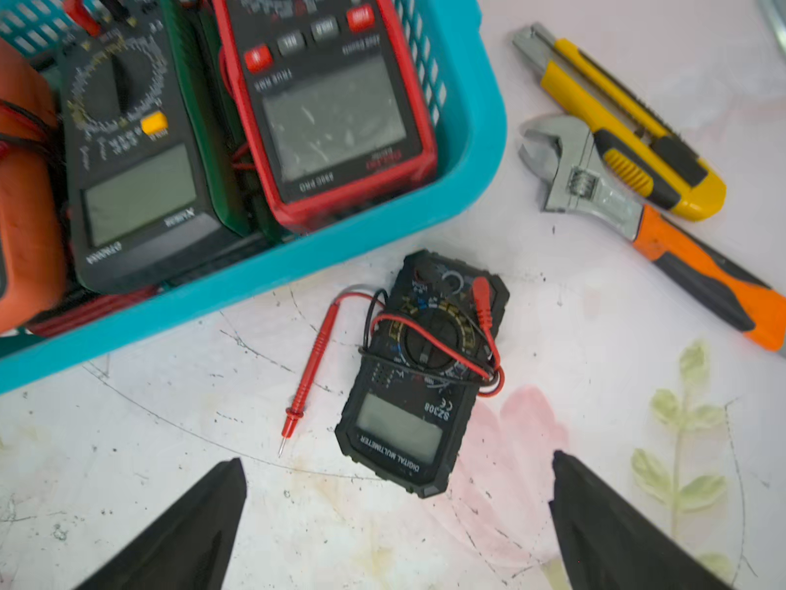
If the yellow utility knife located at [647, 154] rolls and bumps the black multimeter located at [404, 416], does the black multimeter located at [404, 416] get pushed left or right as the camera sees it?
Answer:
Left
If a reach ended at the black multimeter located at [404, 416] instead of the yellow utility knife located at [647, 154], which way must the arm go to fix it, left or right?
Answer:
Right
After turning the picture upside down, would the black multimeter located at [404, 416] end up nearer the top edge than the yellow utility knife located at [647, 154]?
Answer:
Yes
